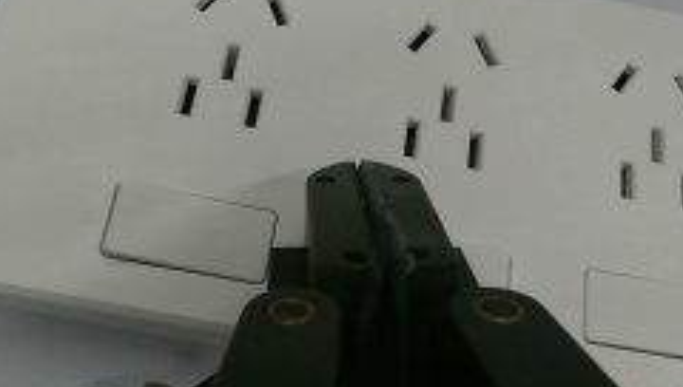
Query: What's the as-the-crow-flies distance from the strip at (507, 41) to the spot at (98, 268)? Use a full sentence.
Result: Taking depth into account, the strip at (507, 41) and the spot at (98, 268) are 9.4 cm apart.
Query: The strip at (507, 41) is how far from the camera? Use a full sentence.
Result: The distance from the camera to the strip at (507, 41) is 13.3 cm.
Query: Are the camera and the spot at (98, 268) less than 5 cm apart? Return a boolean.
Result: False
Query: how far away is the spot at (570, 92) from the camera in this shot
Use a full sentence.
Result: From the lens, the spot at (570, 92) is about 13.1 cm away.
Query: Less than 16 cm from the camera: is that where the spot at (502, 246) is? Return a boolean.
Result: True
